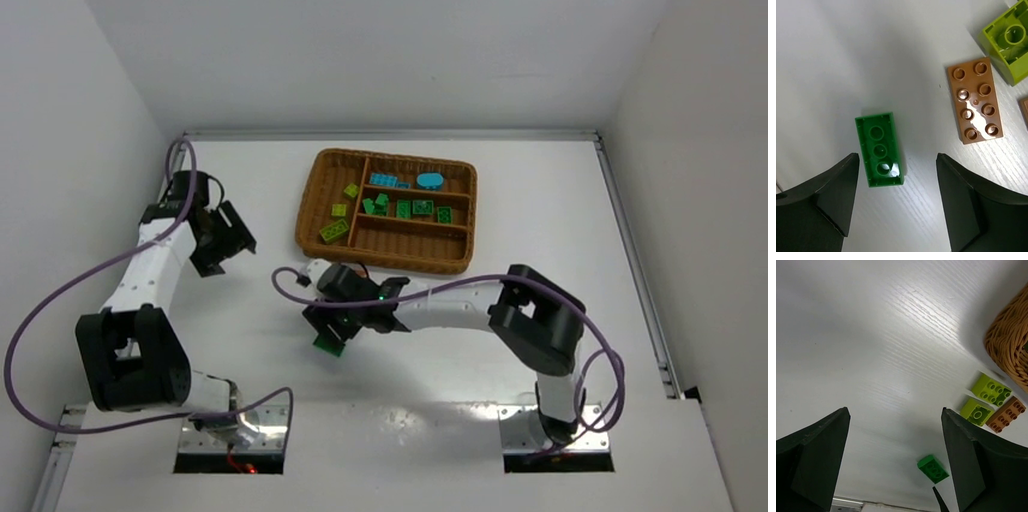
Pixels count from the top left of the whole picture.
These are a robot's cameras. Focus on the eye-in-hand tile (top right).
State the distance between the gripper fingertips and the upside-down dark green brick at pixel (880, 149). Answer in cm. Roughly is fine.
=> 3
In this image, is the brown-orange brick at pixel (975, 101) less than 10 cm from the tips of the fingers?
=> Yes
How far do I shift left or right to line up with the yellow-green brick at pixel (1018, 39)? Answer in cm. Roughly is fine. Positive means right.
=> +8
How far from the camera would you say the yellow-green brick at pixel (1018, 39) is? Answer in cm. Roughly is fine.
=> 14
